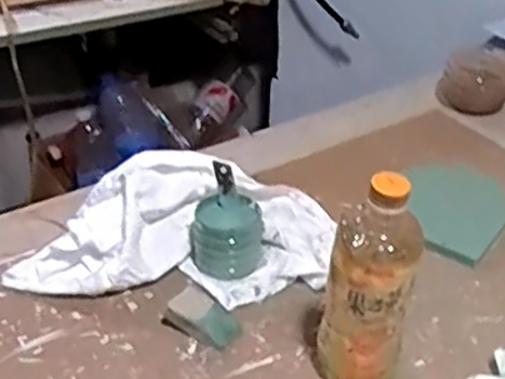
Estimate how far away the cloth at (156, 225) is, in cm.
76.4
